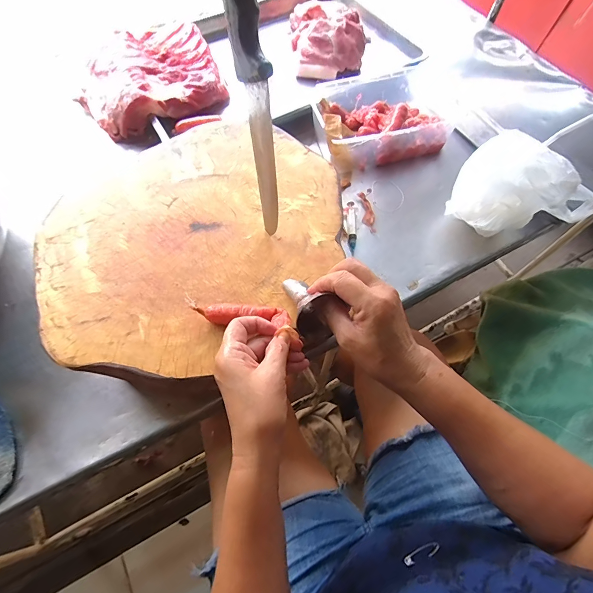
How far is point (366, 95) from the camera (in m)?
0.599
